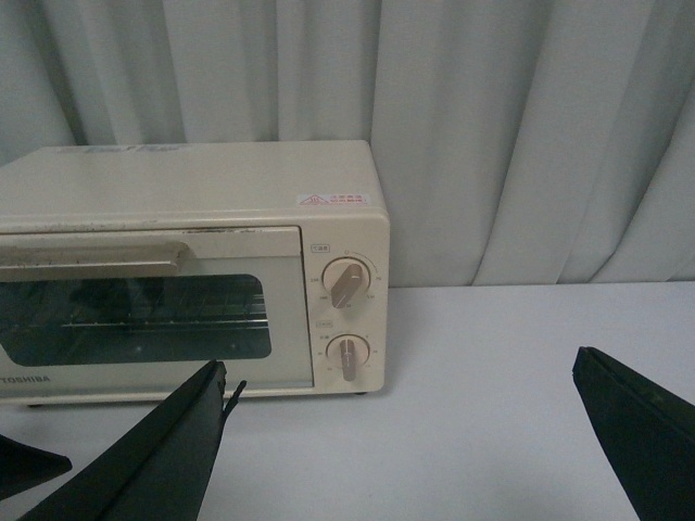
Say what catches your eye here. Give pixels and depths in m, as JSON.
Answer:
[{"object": "knobs", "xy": [348, 284], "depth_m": 0.323}]

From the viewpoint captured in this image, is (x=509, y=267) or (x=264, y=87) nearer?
(x=264, y=87)

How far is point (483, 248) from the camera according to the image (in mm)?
560

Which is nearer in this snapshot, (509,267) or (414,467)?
(414,467)

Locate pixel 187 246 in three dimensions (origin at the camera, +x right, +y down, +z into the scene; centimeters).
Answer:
(-11.3, -1.3, 30.2)

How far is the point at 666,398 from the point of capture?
0.258ft

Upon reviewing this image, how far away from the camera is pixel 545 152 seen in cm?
45.8

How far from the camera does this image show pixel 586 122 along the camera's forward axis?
438mm

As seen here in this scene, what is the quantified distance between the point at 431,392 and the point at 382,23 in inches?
14.26

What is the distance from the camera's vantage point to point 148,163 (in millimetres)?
406

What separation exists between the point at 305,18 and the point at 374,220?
0.229m

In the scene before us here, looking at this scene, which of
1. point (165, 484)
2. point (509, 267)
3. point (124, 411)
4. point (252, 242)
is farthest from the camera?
point (509, 267)

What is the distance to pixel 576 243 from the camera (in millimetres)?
555

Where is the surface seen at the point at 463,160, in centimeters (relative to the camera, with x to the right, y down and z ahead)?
(13.1, -12.0, 49.0)

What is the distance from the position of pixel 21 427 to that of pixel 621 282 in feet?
2.400

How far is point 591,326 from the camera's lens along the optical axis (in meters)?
0.526

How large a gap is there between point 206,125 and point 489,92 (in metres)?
0.299

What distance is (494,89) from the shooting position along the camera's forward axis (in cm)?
45.0
